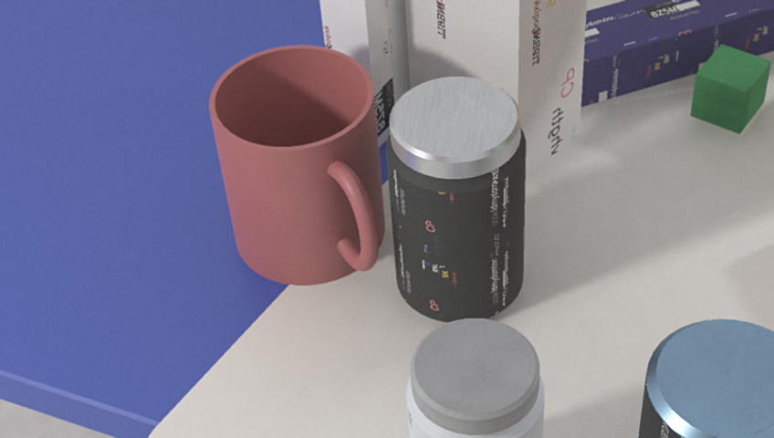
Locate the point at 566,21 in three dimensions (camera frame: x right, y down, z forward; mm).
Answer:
(105, -115, 771)

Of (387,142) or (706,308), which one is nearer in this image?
(387,142)

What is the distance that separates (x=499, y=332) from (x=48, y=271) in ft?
1.05

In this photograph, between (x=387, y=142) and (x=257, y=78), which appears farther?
(x=257, y=78)

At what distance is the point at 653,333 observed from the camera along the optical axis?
731mm

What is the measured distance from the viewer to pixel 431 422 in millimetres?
585

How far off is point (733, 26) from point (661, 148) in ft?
0.34

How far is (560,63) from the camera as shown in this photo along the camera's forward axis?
79.0 cm

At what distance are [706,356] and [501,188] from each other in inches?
5.77

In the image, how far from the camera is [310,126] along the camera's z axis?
80.1cm

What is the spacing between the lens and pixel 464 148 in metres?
0.66

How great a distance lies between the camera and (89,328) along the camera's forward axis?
0.76 m

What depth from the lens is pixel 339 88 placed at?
2.533 feet

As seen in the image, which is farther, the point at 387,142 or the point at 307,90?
the point at 307,90

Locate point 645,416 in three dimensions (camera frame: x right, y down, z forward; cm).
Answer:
(11.4, 8.7, 58.2)

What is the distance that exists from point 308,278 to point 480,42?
0.17m

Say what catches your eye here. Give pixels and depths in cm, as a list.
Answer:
- jar [457, 198]: 66.8 cm

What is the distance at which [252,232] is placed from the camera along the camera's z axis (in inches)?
29.71
